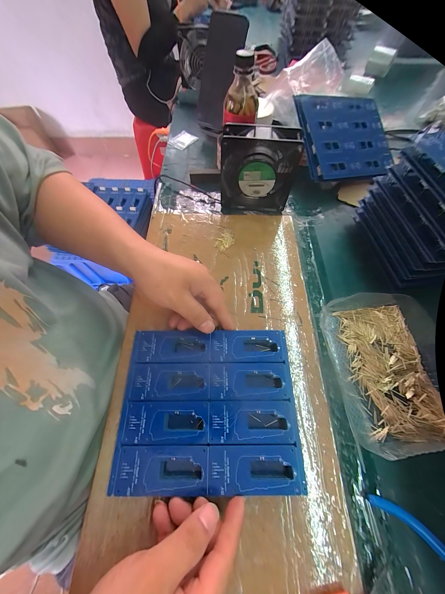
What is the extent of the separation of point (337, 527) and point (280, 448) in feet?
0.278

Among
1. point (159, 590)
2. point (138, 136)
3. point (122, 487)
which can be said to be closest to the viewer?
point (159, 590)

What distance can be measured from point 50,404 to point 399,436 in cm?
37.5

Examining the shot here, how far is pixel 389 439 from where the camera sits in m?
0.229

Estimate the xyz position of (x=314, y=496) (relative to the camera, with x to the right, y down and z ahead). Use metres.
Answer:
(0.092, 0.201, 0.206)

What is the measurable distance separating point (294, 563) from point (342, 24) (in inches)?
41.35

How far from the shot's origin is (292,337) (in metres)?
0.279

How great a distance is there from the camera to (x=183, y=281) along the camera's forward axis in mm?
222

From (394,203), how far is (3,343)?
493 millimetres

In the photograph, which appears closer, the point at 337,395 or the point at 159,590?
the point at 159,590

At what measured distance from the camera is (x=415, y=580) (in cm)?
18.3

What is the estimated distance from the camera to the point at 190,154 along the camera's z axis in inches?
18.48

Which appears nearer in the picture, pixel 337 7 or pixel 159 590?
pixel 159 590

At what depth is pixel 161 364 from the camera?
24.8 centimetres

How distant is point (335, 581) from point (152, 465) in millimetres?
192

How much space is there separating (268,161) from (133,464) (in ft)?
1.397

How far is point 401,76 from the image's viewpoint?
58.6 centimetres

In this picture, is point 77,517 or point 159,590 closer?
point 159,590

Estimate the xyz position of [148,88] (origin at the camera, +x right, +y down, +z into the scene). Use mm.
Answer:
(-331, -926, 907)

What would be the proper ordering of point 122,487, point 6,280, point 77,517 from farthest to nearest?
1. point 77,517
2. point 122,487
3. point 6,280

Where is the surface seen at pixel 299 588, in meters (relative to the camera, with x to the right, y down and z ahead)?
(0.068, 0.257, 0.180)

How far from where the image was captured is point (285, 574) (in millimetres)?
184

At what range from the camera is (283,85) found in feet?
1.266
